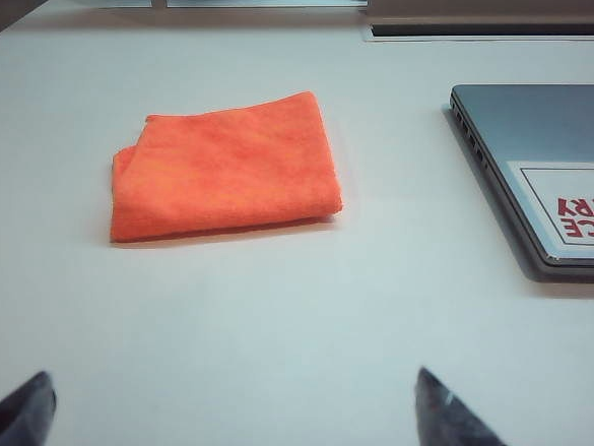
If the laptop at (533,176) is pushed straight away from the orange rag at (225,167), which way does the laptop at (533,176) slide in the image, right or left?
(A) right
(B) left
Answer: A
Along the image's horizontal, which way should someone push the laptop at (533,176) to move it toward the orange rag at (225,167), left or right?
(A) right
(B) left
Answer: B
